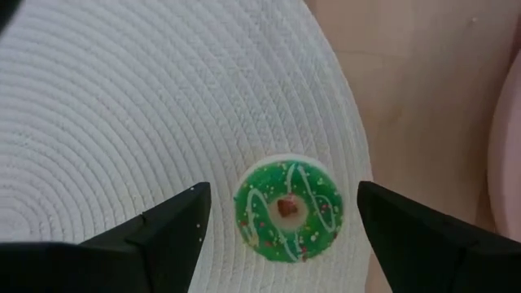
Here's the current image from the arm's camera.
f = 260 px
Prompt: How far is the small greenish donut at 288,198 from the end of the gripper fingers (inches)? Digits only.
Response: 0.1

